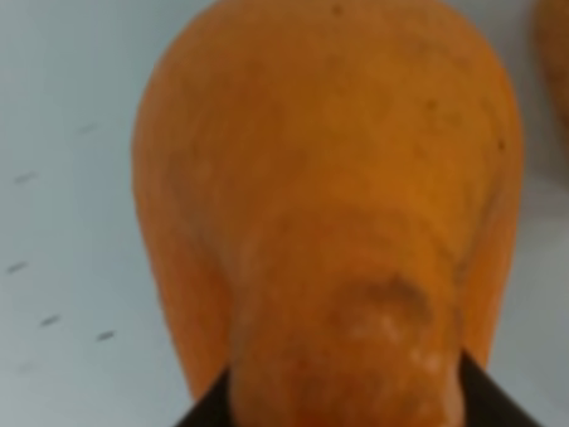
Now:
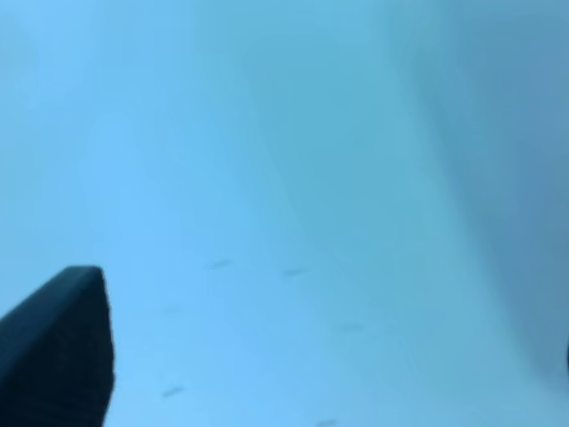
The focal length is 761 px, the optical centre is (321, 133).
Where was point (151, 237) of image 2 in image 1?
[48, 77]
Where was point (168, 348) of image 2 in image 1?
[58, 192]
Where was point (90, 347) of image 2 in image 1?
on the gripper
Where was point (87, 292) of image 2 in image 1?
on the gripper
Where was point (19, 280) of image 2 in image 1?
out of view
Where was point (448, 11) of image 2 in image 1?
out of view
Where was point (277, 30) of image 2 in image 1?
out of view
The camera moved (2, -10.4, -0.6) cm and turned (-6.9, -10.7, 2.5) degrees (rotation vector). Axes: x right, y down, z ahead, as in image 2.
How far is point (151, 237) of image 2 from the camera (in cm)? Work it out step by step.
Match in image 1: (48, 77)
Lens distortion: small
Corrected for the turn = (48, 77) rotated by (6.9, 10.7, -2.5) degrees = (193, -3)
Parallax in y = -3 - 237 = -240 px
Pixels from centre = -3 - 133 = -136 px
Depth = (focal length × move down - pixels from centre × move ahead) / parallax = (761 × (-10.4) - (-136) × (-0.6)) / (-240) = (-7914.4 - 81.6) / (-240) = -7996 / (-240) = 33.3 cm
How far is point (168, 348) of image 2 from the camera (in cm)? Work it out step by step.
Match in image 1: (58, 192)
Lens distortion: small
Corrected for the turn = (58, 192) rotated by (6.9, 10.7, -2.5) degrees = (210, 107)
Parallax in y = 107 - 348 = -241 px
Pixels from centre = 107 - 133 = -26 px
Depth = (focal length × move down - pixels from centre × move ahead) / parallax = (761 × (-10.4) - (-26) × (-0.6)) / (-241) = (-7914.4 - 15.6) / (-241) = -7930 / (-241) = 32.9 cm
